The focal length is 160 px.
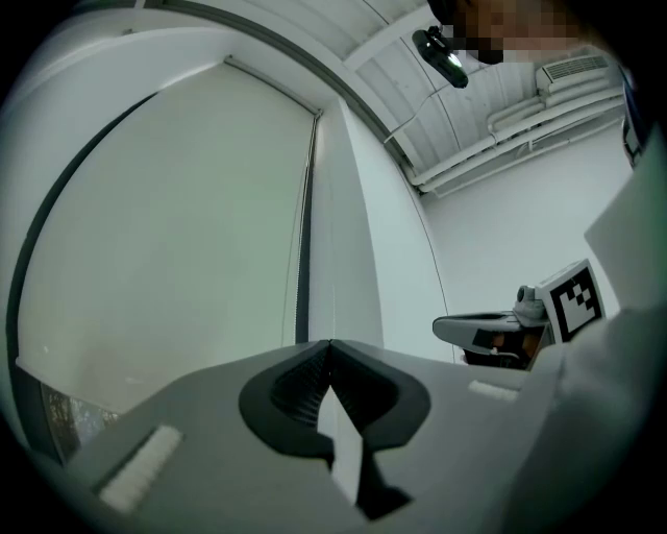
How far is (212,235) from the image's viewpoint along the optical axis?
315mm

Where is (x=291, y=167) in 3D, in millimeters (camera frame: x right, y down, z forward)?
(-151, -387, 567)

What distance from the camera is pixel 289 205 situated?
0.50 meters

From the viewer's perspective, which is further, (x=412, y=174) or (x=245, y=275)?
(x=412, y=174)

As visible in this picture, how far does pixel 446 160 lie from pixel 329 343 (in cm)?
193.6

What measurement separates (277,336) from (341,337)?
0.519 feet

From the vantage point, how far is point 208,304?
277mm

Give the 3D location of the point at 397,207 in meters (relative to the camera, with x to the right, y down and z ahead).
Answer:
(0.282, -0.233, 0.595)

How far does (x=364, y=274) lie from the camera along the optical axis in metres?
0.32

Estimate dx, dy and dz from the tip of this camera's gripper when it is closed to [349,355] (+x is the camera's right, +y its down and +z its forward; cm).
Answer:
(0.4, 0.0, -2.6)

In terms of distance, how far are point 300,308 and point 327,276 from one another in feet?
0.38

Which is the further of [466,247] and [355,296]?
[466,247]

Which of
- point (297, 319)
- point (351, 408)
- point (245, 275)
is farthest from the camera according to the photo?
point (297, 319)

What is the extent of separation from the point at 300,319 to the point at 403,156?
199.1cm

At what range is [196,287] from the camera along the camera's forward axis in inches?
10.56

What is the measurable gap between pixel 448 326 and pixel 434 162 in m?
2.14

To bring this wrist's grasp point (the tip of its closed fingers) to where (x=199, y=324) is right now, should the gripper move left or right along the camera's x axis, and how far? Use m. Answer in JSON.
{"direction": "left", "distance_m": 0.269}

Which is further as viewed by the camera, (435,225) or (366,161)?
(435,225)

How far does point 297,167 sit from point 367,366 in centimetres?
71.0

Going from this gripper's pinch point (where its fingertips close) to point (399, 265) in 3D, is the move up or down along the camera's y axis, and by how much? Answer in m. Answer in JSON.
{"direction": "up", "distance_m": 0.048}

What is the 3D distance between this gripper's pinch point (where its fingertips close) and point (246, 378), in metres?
0.07

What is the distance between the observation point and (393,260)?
36.9cm

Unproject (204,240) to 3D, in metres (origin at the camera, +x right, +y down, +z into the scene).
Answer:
(-0.282, -0.053, 0.301)

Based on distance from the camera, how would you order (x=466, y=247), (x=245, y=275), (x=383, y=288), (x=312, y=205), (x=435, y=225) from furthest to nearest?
1. (x=435, y=225)
2. (x=466, y=247)
3. (x=312, y=205)
4. (x=245, y=275)
5. (x=383, y=288)

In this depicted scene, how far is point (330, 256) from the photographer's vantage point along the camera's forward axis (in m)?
0.42

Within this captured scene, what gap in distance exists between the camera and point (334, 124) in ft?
2.14

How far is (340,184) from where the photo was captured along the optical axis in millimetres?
463
